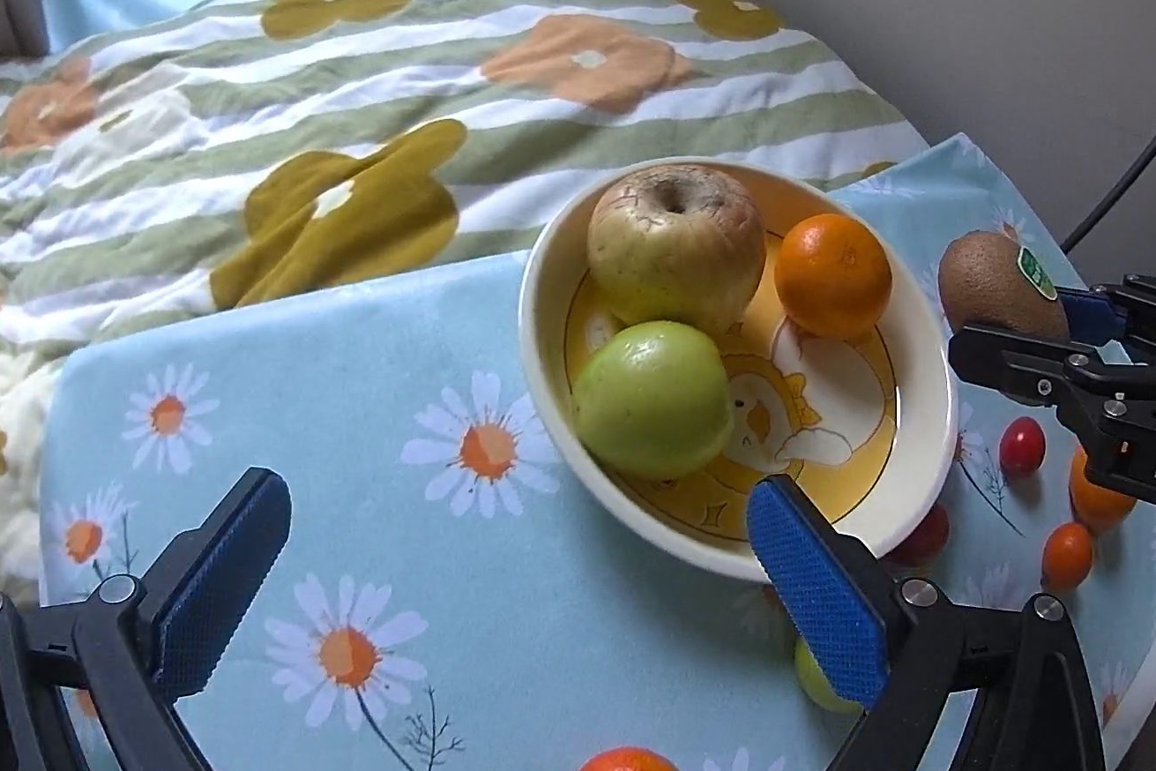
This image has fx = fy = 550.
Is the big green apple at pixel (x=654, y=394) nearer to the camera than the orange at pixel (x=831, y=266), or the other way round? the big green apple
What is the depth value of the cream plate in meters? approximately 0.206 m
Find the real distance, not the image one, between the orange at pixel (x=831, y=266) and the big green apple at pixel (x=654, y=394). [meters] approximately 0.108 m
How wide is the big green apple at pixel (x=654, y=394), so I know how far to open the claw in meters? approximately 0.051 m
